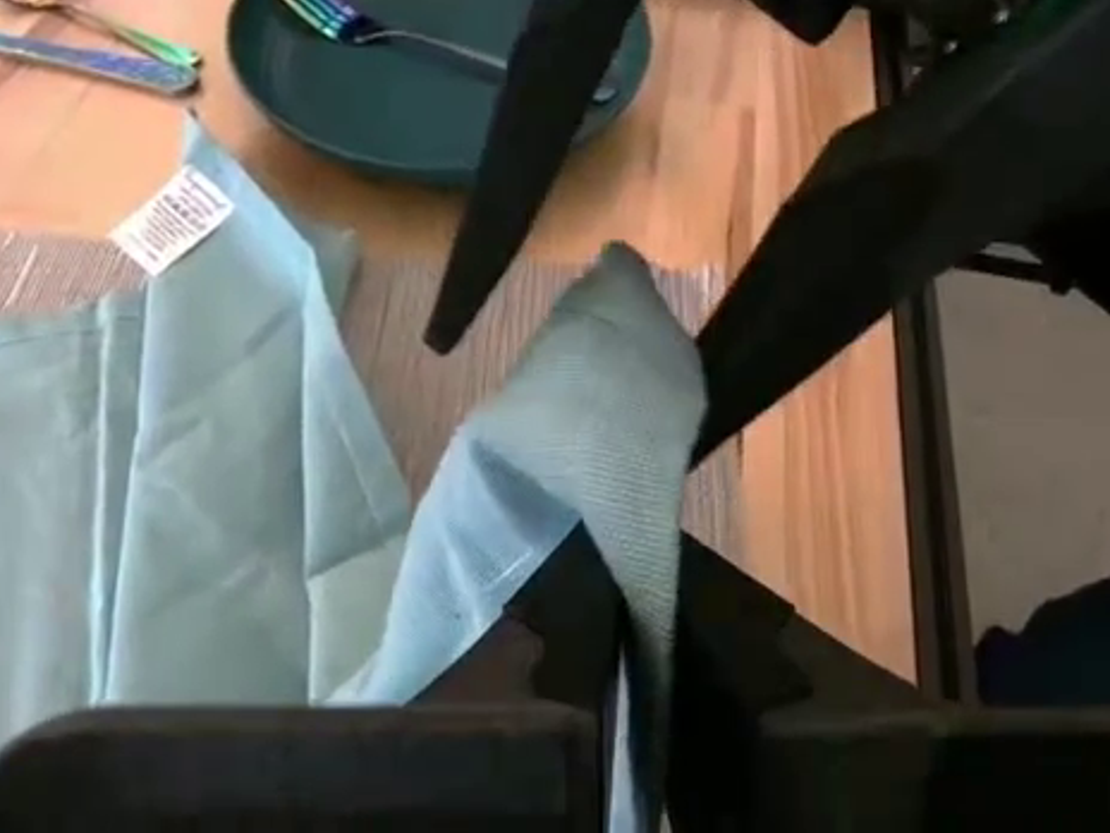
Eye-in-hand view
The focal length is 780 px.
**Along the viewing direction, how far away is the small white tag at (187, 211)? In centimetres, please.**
33.6

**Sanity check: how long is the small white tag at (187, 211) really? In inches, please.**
1.9

